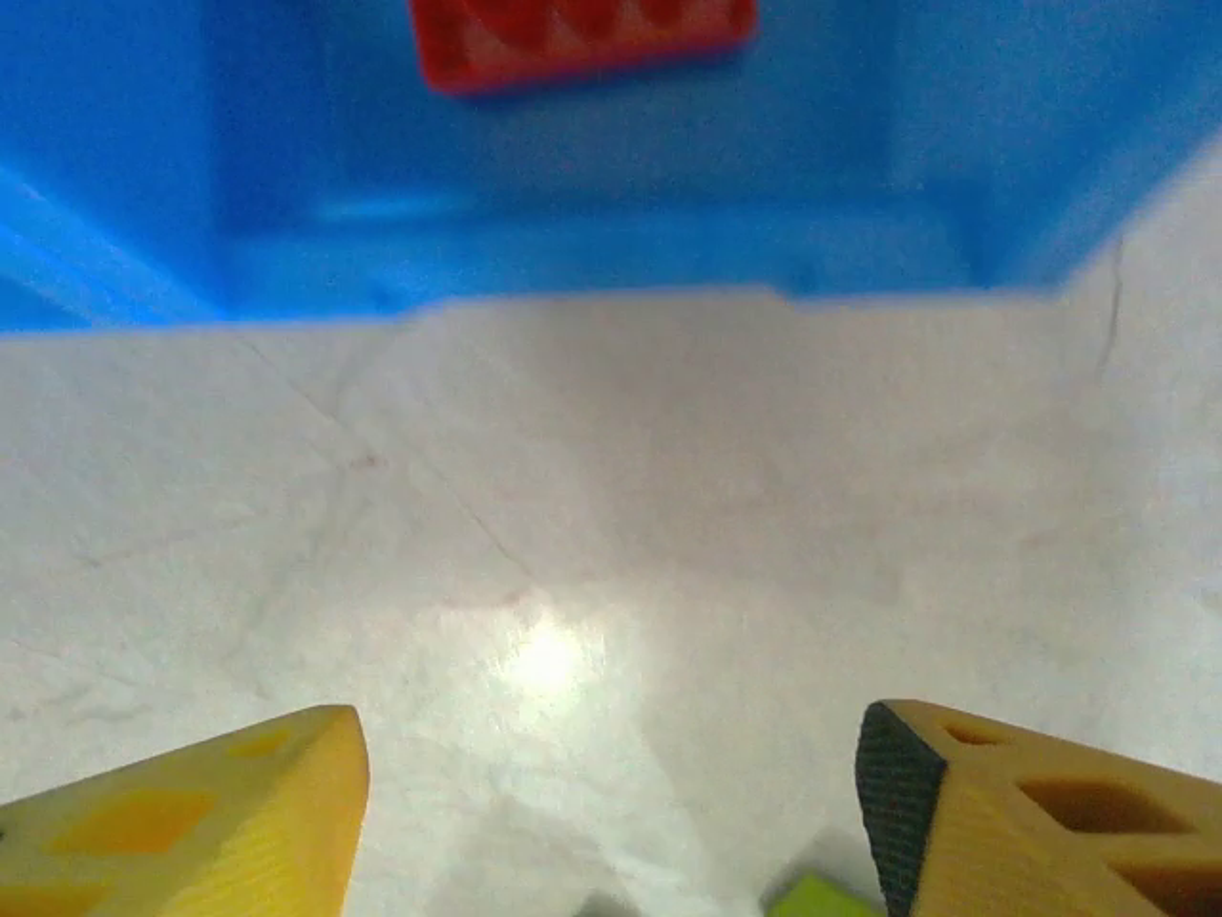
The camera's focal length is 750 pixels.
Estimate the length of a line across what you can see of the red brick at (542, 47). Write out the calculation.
Actual size: about 6.7 cm
Edges: (417, 47), (737, 47)
Size in pixels = 737 - 417 = 320 px
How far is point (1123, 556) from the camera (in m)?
0.189
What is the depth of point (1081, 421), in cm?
17.9
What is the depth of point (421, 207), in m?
0.174
